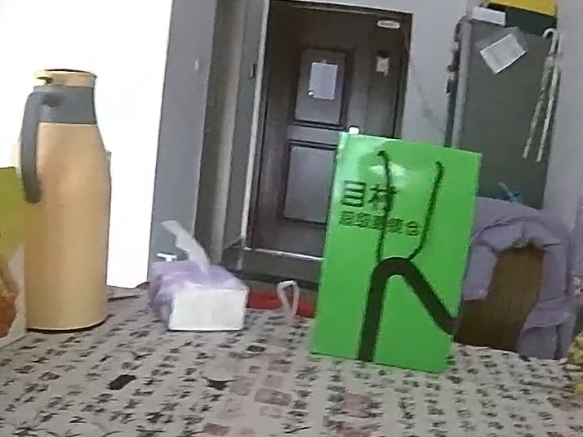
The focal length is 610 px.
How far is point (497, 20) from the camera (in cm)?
288.8
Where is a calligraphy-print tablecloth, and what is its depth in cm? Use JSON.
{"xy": [208, 418], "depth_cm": 58.9}
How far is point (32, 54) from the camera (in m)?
3.141
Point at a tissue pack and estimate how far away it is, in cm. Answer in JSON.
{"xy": [197, 296], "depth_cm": 81.8}
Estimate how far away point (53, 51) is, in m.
3.108
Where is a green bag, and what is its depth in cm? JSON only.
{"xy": [396, 254], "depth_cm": 74.1}
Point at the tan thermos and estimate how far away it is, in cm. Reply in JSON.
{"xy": [66, 206], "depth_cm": 73.2}
